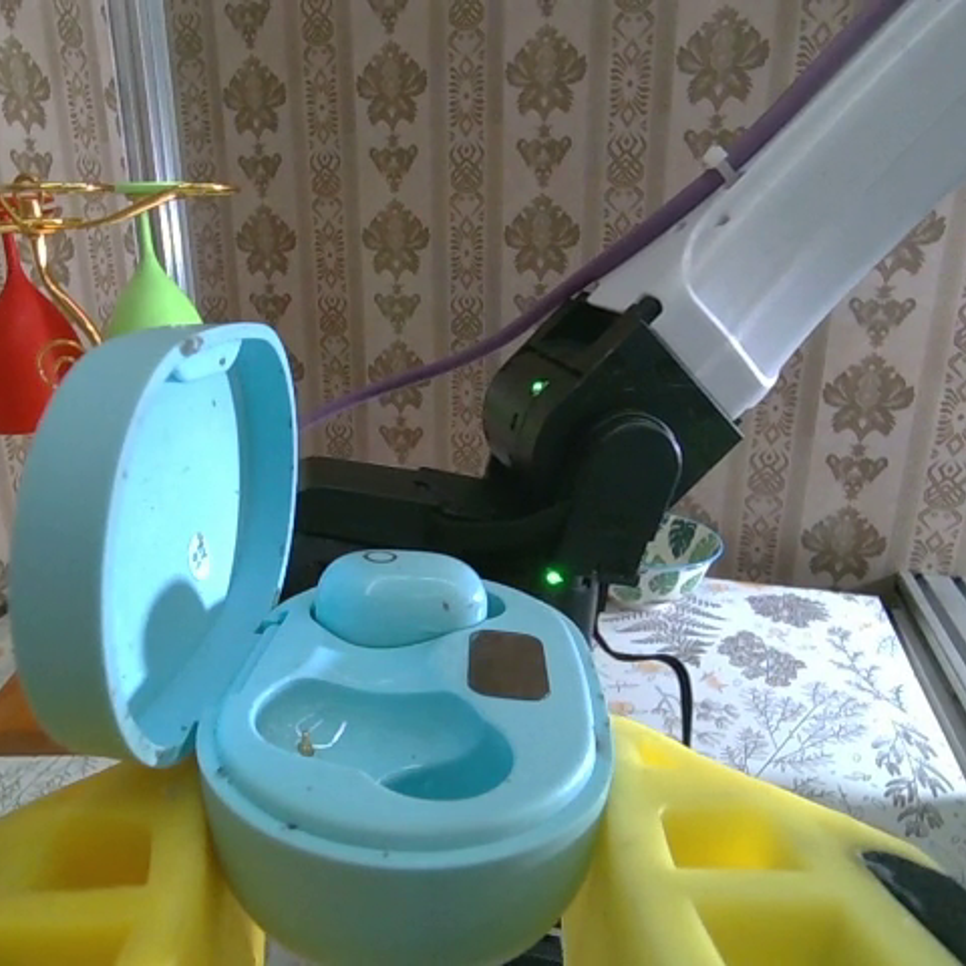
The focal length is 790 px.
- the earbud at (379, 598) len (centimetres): 2
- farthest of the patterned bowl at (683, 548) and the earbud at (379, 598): patterned bowl
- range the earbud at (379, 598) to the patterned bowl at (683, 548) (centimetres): 64
